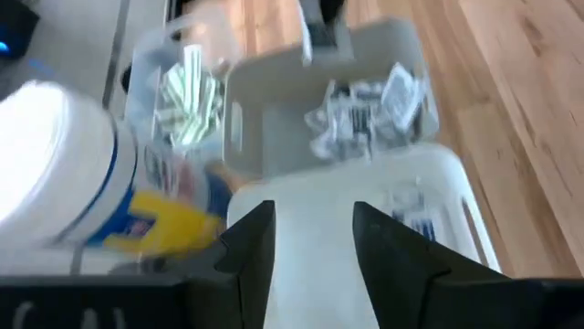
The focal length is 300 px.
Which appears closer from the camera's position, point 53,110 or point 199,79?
point 53,110

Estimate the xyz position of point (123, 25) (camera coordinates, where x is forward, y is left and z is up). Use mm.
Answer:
(2161, 1258, 1046)

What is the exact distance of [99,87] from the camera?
6.549 feet

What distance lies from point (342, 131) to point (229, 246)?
10.09 inches

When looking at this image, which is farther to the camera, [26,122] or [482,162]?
[482,162]

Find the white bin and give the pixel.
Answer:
[366,197]

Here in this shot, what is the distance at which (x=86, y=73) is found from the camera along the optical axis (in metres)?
2.11

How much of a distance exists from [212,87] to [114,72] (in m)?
2.06

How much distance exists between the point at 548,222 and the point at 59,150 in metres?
0.36

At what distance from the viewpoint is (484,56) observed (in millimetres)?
316

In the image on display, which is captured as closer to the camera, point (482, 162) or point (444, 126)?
point (482, 162)

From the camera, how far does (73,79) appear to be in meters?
2.14

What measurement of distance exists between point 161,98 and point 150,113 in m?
0.03

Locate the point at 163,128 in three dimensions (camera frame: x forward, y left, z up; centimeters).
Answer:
(40.2, 17.8, 5.3)

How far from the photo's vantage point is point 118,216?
20.5 centimetres

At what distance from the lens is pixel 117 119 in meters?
0.22

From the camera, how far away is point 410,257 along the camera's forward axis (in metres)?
0.07

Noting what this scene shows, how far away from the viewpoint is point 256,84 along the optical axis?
0.35 m
